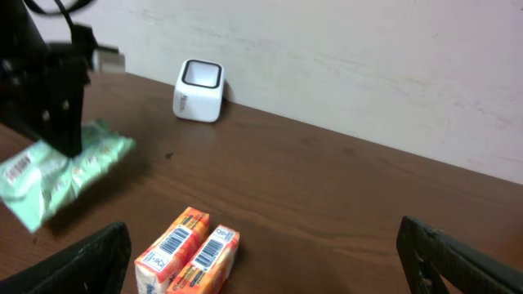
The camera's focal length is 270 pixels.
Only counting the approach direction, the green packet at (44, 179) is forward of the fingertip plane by 5 inches.
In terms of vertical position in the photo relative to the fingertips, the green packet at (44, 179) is further up.
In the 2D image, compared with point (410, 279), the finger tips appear higher.
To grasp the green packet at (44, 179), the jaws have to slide left.
